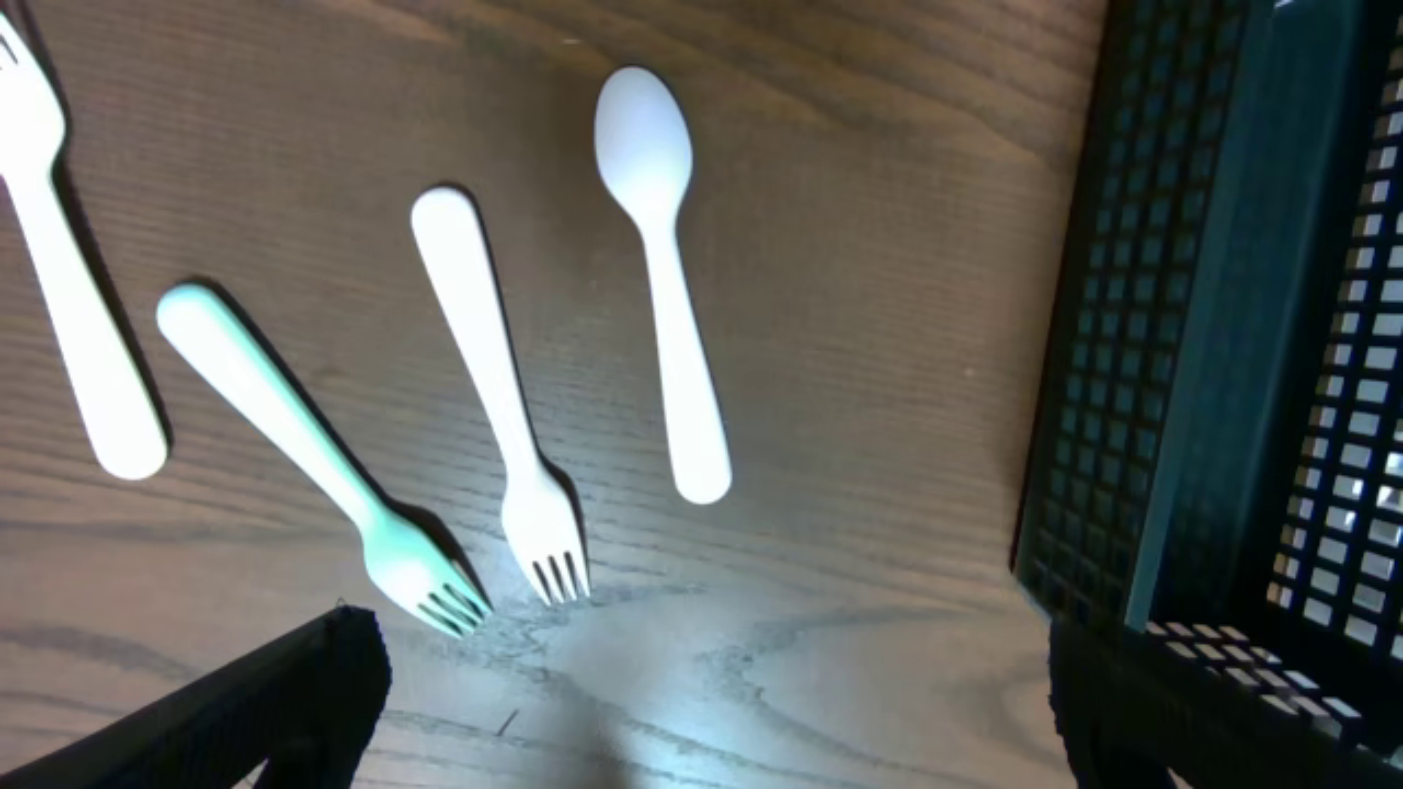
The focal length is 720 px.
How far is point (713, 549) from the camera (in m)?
0.283
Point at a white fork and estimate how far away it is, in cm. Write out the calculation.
Location: (538, 511)
Opposite edges: (431, 189), (564, 600)
Span in pixels = sqrt((564 - 431)^2 + (600 - 189)^2) = 432 px
Real span ≈ 16.0 cm
Distance = focal length * real span / span in pixels = 720 * 16.0 / 432 = 26.7 cm
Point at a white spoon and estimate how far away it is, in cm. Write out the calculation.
Location: (641, 128)
Opposite edges: (625, 68), (720, 496)
Span in pixels = sqrt((720 - 625)^2 + (496 - 68)^2) = 438 px
Real span ≈ 16.1 cm
Distance = focal length * real span / span in pixels = 720 * 16.1 / 438 = 26.5 cm
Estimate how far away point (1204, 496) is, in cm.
29.6
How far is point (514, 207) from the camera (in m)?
0.255
